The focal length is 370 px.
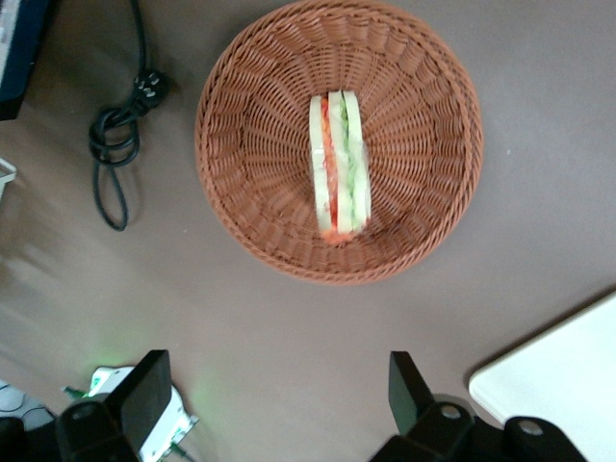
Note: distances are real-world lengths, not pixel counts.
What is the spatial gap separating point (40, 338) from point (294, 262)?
0.511m

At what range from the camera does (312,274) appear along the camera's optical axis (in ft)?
1.453

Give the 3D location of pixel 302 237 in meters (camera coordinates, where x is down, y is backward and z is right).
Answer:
(0.001, -0.464, -0.010)

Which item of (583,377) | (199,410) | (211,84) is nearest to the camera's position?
(211,84)

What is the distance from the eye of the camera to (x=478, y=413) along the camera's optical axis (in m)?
0.567

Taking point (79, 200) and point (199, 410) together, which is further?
point (199, 410)

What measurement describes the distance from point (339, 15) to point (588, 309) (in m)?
0.450

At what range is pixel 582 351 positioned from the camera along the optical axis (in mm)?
489

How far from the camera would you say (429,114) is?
38.7 centimetres

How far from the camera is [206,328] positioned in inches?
22.80

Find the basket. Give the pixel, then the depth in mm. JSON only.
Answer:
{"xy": [241, 115], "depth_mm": 415}

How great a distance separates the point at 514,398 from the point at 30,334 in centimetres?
79.2

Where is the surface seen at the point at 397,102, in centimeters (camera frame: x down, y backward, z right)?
(-13.8, -38.4, 8.9)

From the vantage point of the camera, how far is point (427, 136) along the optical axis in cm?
39.4

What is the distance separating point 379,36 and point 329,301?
0.331 meters

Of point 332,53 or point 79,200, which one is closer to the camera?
point 332,53

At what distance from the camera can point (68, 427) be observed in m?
0.097

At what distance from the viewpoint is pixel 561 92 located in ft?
1.220
